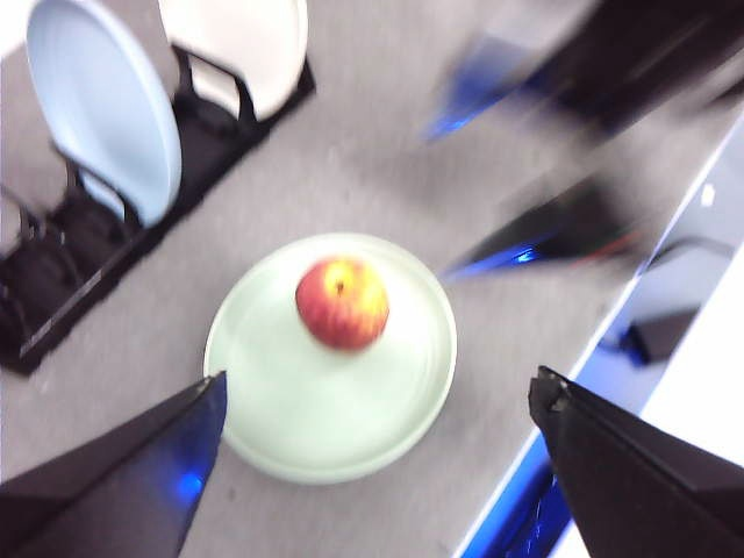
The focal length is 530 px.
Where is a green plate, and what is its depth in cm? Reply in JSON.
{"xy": [291, 429], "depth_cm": 41.1}
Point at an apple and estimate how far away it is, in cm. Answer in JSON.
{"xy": [343, 302], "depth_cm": 37.9}
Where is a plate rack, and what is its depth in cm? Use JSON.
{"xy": [69, 290], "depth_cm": 49.4}
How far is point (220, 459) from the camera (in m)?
0.419
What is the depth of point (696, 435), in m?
0.379
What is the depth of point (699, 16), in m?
0.187
